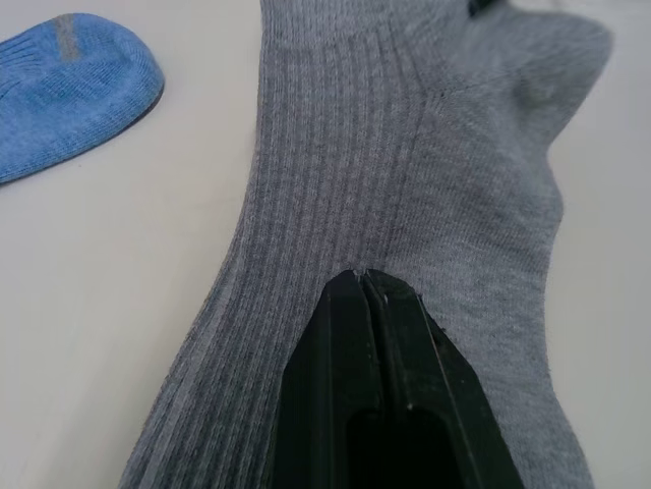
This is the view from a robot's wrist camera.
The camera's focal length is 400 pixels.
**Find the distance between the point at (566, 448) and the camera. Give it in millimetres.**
About 77 millimetres

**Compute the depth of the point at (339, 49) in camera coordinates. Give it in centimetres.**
About 11.6 centimetres

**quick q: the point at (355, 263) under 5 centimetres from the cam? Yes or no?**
No

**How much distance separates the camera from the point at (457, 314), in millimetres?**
About 90 millimetres

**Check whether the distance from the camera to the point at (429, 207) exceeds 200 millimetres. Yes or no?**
No

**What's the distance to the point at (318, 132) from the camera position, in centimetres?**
About 10.7 centimetres

